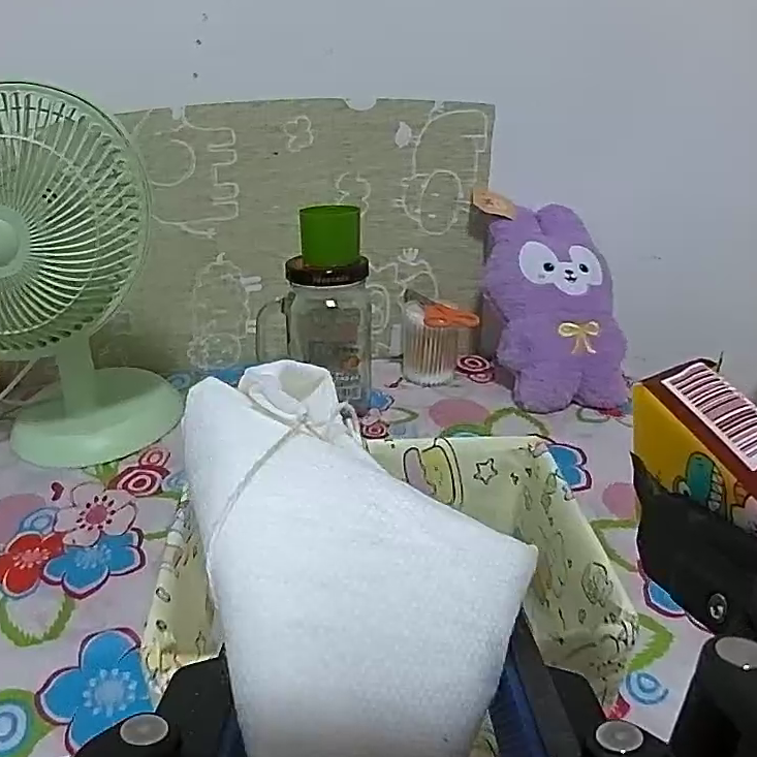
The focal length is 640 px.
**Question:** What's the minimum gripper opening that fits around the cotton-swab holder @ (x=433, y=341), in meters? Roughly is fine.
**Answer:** 0.07 m.

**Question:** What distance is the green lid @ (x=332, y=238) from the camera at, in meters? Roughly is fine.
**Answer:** 0.51 m.

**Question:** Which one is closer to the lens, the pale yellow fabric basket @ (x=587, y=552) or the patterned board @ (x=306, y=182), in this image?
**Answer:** The pale yellow fabric basket.

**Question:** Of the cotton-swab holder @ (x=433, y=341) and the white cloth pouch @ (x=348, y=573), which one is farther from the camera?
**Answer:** The cotton-swab holder.

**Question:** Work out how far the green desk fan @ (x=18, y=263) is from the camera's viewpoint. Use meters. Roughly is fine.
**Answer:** 0.38 m.

